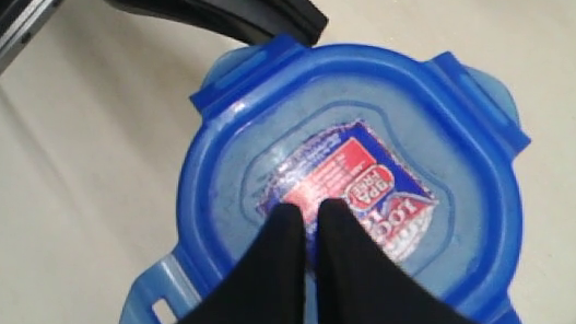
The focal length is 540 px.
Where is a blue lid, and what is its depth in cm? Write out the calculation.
Location: (453, 192)
Edges: (177, 198), (518, 183)
Apparent size = √((518 - 177)² + (198 - 183)²) = 341 px
Actual size ≈ 8.6 cm
Distance from the camera = focal length · actual size / apparent size = 540 · 8.6 / 341 = 13.6 cm
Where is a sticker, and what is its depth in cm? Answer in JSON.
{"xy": [376, 192], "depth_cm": 13.4}
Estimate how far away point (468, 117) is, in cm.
14.0
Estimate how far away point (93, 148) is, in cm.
31.9
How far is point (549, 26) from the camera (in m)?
0.33
